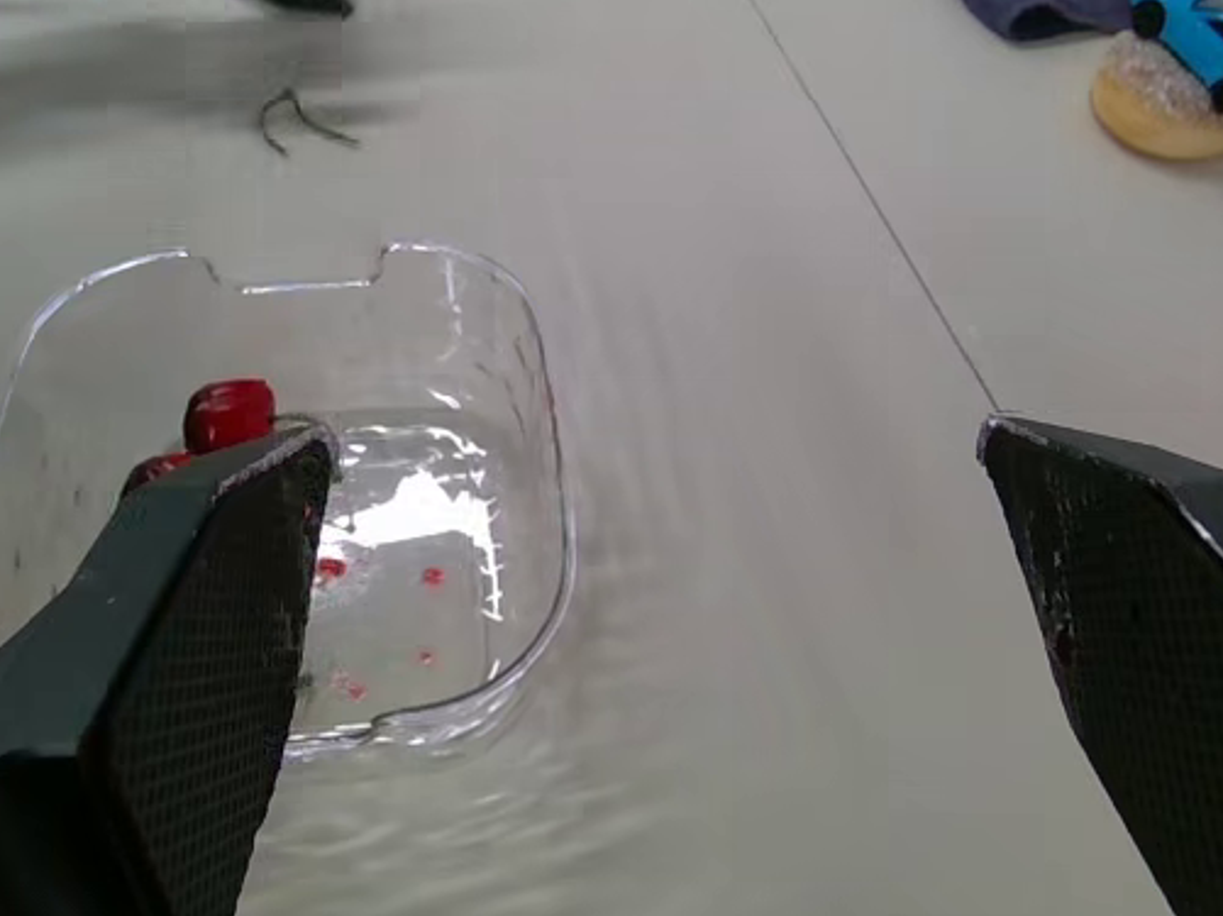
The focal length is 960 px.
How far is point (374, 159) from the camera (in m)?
0.425
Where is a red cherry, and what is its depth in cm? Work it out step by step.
Pixel: (225, 411)
Edges: (184, 424), (274, 402)
Span in the image = √((274 - 184)² + (424 - 402)²) = 93 px
Physical span ≈ 3.0 cm
Distance from the camera = focal length · physical span / span in the image = 960 · 3.0 / 93 = 31.0 cm
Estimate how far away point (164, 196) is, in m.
0.409
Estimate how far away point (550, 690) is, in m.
0.289
